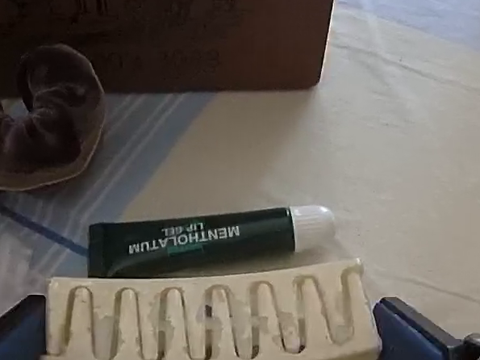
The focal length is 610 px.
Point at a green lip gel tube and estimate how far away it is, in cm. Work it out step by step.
Position in the image: (207, 241)
Opposite edges: (88, 252), (334, 231)
Apparent size = sqrt((334 - 88)**2 + (252 - 231)**2) = 247 px
True size ~ 8.3 cm
Depth = focal length * true size / apparent size = 610 * 8.3 / 247 = 20.5 cm
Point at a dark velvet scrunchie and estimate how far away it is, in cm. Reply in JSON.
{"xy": [22, 128], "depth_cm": 19.5}
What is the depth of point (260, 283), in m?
0.14
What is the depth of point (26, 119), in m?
0.20
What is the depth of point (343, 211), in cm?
21.5
